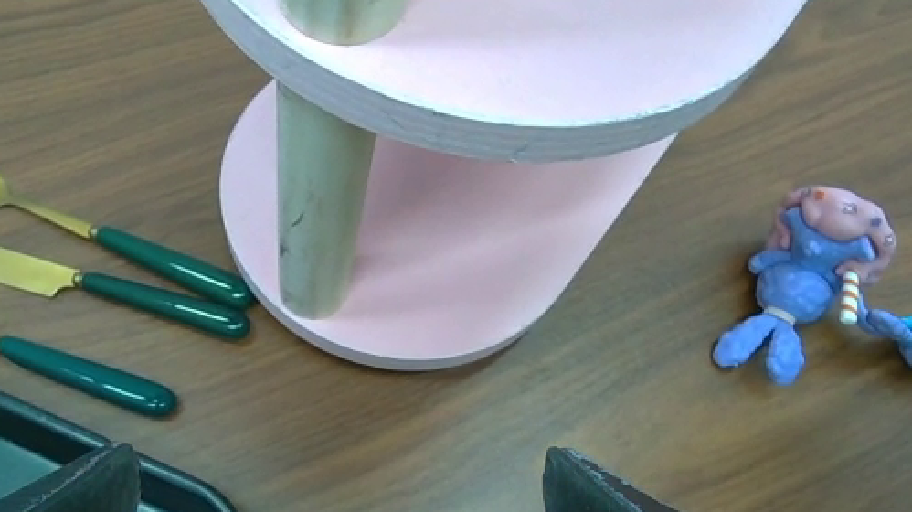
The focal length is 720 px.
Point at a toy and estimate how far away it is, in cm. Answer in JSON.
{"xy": [828, 236], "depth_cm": 33.5}
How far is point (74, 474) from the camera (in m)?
0.120
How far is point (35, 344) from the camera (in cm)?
31.5
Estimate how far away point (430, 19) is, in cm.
16.7
